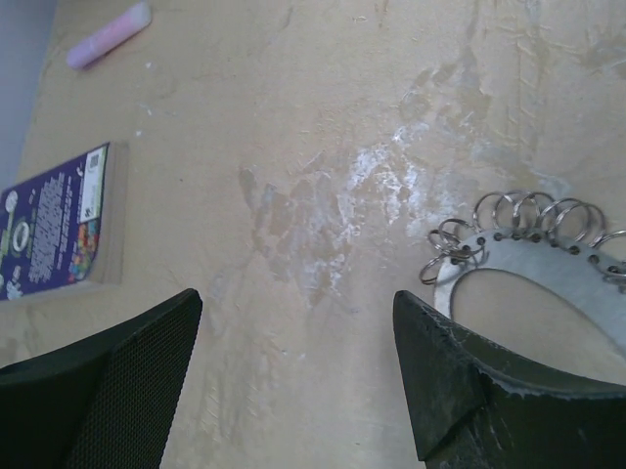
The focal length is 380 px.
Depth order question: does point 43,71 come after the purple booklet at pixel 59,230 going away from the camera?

yes

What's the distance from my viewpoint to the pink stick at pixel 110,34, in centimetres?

38.7 cm

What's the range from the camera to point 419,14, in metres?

0.233 m

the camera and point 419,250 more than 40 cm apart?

no

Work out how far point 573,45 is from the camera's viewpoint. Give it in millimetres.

188 mm

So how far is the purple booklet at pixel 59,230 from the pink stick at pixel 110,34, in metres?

0.207 m

